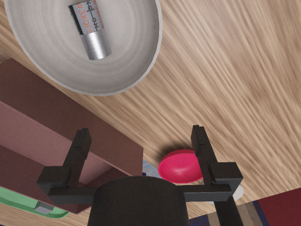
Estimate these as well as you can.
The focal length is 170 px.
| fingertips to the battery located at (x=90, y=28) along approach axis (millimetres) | 54 |
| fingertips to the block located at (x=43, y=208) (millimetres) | 372 |
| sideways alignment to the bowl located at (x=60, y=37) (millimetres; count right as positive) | -87 |
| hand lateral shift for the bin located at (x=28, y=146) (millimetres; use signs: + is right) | -204 |
